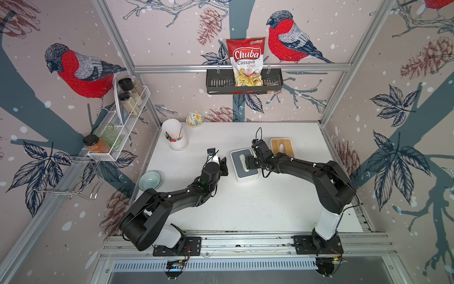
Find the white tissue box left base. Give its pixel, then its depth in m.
(246, 180), 0.928 m
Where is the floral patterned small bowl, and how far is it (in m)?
(193, 119), 1.227 m
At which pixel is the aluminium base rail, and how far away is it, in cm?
(228, 257), 72.3 cm
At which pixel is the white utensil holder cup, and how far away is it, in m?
(173, 129), 1.018 m
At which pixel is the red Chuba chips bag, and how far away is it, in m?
(247, 53), 0.807 m
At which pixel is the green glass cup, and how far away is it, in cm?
(106, 132), 71.2 cm
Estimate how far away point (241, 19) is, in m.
0.807
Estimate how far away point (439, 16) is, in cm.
56.0
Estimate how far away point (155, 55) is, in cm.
91.2
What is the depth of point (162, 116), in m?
1.224
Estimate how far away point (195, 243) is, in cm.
74.6
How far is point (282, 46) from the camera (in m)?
0.894
